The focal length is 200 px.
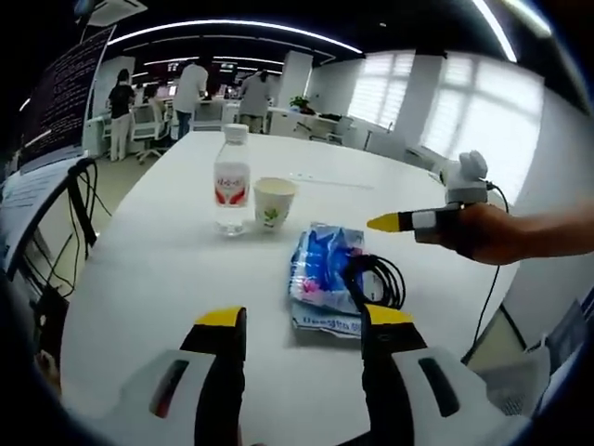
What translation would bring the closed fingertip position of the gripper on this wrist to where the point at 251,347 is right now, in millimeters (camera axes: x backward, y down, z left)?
(-55, 89, 55)

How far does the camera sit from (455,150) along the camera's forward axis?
1.983m

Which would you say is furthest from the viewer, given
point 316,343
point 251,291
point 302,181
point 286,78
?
point 286,78

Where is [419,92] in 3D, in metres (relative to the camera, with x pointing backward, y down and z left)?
(-2.344, -2.166, -1.959)

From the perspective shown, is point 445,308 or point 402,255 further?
point 402,255

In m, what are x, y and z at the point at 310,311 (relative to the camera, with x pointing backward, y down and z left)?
(-0.220, 0.109, -0.008)

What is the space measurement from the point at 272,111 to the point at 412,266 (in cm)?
321.0

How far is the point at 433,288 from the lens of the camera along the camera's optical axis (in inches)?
12.22

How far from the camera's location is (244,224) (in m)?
0.351

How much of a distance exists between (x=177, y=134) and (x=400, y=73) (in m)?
4.135

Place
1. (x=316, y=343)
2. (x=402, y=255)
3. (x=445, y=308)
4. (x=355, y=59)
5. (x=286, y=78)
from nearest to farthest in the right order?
(x=316, y=343) → (x=445, y=308) → (x=402, y=255) → (x=355, y=59) → (x=286, y=78)

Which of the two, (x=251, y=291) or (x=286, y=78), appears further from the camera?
(x=286, y=78)

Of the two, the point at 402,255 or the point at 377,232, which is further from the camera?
the point at 377,232

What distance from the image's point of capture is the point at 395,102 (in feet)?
9.788

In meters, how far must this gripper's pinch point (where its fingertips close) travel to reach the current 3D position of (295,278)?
0.129

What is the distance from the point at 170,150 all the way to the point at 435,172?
118.37 inches

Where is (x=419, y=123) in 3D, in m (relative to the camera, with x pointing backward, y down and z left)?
(-2.509, -1.598, -1.881)

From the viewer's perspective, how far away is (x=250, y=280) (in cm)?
25.6

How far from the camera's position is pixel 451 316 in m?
0.255

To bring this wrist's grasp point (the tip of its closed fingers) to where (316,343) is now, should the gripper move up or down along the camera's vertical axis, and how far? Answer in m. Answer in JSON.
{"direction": "down", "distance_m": 0.094}

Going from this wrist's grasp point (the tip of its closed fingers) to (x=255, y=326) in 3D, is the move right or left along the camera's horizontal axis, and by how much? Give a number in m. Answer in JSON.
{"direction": "left", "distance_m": 0.054}

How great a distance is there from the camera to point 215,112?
2.042 metres

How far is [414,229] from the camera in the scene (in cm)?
23.4

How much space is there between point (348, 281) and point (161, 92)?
373.7 centimetres

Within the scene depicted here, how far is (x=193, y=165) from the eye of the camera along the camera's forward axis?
1.679 ft

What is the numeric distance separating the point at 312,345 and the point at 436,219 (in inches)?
8.54

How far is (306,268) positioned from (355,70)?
5690mm
